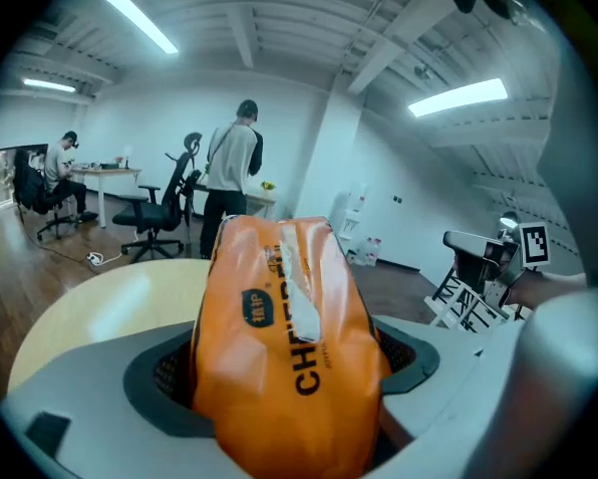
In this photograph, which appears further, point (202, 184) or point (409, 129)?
point (409, 129)

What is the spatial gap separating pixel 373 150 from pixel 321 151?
2.726ft

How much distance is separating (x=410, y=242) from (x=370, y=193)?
4.395ft

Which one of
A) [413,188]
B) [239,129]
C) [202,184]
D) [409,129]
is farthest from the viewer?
[413,188]

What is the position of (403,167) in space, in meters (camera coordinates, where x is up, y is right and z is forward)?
(1.161, 1.695, 2.074)

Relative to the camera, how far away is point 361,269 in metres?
2.083

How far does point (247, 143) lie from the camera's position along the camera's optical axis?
3.068ft

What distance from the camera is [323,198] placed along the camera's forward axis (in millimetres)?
2048

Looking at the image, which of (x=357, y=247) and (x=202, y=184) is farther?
(x=357, y=247)

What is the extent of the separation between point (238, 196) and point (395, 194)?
2383mm

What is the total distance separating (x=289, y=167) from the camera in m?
1.989

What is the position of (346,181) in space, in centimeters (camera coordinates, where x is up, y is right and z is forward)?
(83.8, 69.0, 207.8)

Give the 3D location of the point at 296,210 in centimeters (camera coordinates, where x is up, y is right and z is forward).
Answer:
(40.5, -3.4, 208.3)

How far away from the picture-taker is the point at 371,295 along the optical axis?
5.102 feet

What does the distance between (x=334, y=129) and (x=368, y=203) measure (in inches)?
46.53

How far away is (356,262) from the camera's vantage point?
2239 millimetres

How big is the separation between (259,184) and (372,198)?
1.714 m

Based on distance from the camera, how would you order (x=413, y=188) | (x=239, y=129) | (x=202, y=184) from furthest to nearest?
1. (x=413, y=188)
2. (x=202, y=184)
3. (x=239, y=129)

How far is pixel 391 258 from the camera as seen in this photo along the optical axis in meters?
2.620

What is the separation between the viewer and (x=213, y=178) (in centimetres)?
99.2

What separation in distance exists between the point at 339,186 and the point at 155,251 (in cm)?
231.5

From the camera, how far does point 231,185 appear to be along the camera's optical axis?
1020mm
